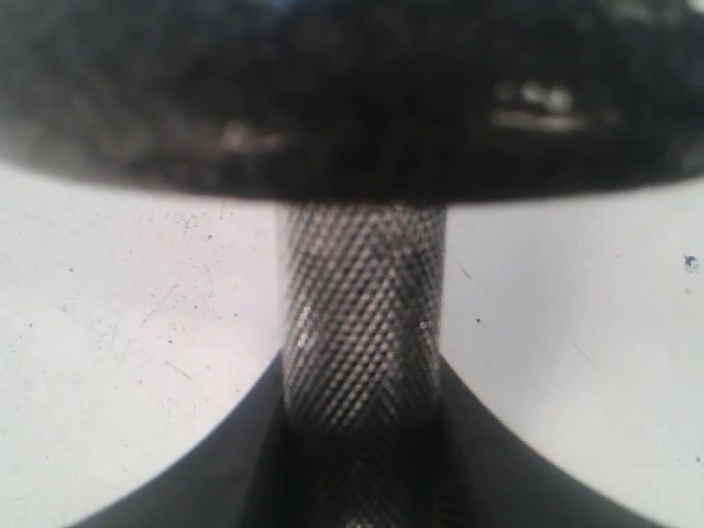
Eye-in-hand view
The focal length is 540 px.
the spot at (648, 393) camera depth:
6.8 inches
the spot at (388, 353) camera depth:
3.2 inches
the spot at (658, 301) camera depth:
6.9 inches
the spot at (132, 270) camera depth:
6.8 inches
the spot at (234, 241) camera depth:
6.8 inches
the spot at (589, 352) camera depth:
6.9 inches
